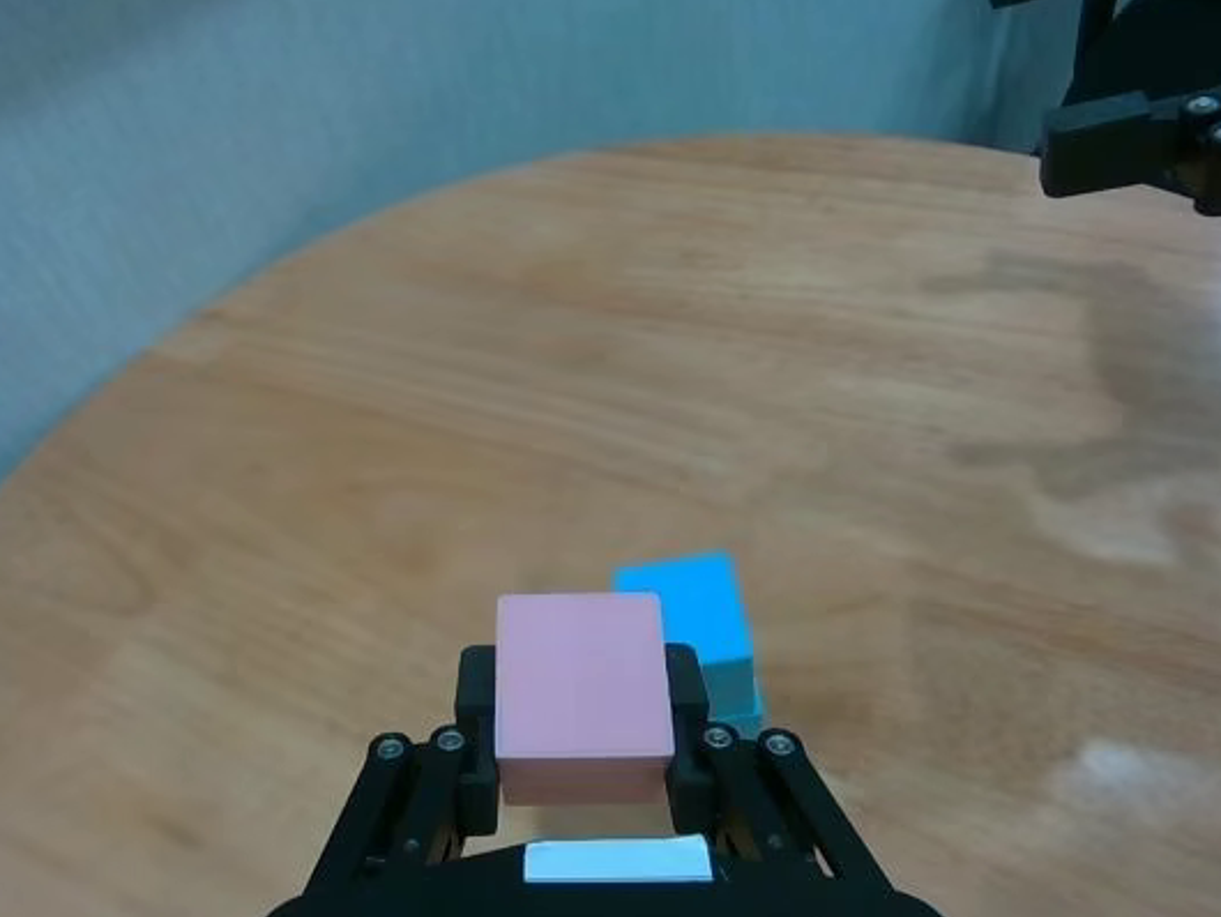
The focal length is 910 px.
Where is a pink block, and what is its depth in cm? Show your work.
Position in the image: (586, 736)
Edges: (581, 596), (585, 803)
Size in pixels = sqrt((585 - 581)^2 + (803 - 596)^2) = 207 px
Actual size ≈ 3.5 cm
Distance from the camera = focal length * actual size / size in pixels = 910 * 3.5 / 207 = 15.4 cm
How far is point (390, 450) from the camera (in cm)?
35.1
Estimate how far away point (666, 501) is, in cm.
31.1
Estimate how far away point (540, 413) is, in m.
0.349
